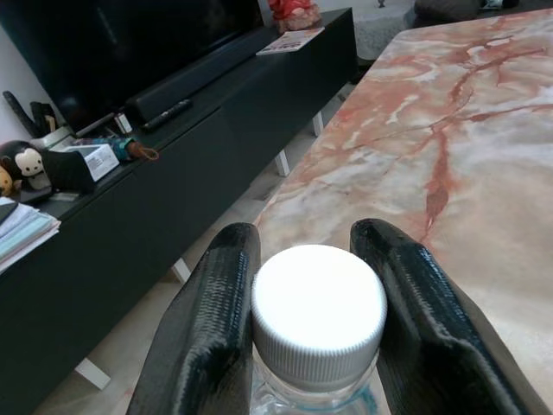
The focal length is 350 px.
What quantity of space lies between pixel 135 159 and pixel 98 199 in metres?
0.14

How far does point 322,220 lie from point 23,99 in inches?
43.32

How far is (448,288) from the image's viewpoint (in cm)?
6.4

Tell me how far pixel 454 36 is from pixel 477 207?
1.444ft

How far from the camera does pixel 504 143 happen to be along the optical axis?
31.7 centimetres

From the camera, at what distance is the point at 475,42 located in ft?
1.73

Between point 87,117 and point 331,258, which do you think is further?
point 87,117

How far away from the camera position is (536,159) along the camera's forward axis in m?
0.29

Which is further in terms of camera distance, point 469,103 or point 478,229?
point 469,103

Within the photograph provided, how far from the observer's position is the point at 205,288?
2.49 inches

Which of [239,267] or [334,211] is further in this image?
[334,211]

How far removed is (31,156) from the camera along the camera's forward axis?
955mm

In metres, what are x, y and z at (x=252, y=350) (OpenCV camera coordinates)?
(-0.005, 0.029, 0.070)

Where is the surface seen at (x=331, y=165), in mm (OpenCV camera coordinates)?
(55, -40, 367)

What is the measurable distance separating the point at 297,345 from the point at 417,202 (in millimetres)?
253

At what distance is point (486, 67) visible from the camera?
451mm

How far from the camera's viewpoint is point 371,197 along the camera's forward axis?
0.31 meters

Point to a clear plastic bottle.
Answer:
(315, 346)
